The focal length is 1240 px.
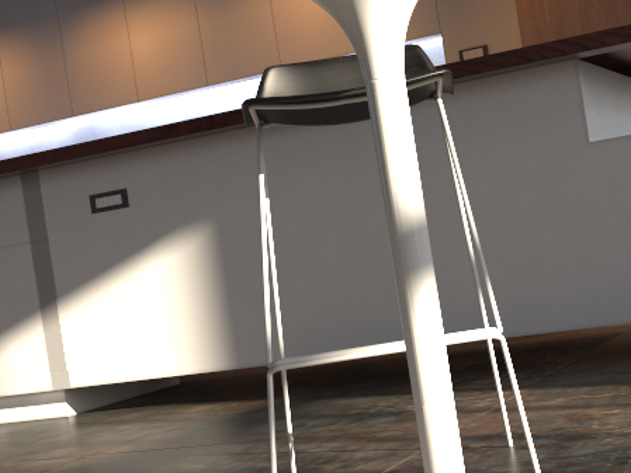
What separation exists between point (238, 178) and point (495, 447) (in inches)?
74.8

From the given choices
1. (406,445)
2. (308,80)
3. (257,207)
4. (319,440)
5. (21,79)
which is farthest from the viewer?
(21,79)

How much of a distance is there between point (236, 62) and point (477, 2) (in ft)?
4.83

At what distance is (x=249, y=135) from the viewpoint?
4.18 m

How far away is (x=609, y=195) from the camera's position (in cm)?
368

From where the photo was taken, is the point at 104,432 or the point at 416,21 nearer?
the point at 104,432

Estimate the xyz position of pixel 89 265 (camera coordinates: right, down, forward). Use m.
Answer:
(-0.81, 0.11, 4.49)

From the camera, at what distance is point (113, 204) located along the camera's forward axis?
4.43 m

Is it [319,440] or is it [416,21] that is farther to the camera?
[416,21]

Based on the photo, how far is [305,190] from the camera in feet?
13.5

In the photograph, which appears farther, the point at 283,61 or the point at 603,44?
the point at 283,61

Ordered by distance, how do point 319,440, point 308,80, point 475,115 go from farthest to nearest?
point 475,115 → point 319,440 → point 308,80

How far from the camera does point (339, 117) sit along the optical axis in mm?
2282

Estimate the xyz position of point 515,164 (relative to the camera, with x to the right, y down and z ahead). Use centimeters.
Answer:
(61, -22, 380)

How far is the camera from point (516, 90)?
378 cm

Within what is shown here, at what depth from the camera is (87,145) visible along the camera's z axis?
4.32 metres

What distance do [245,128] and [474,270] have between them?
1.91 meters

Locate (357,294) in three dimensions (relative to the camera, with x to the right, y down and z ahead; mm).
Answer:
(138, 188, 4044)

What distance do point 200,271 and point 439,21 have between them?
2901 mm

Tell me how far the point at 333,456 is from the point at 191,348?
1.66 meters

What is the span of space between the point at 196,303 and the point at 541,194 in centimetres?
128

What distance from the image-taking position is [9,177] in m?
4.62

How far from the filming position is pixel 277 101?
2.07 metres
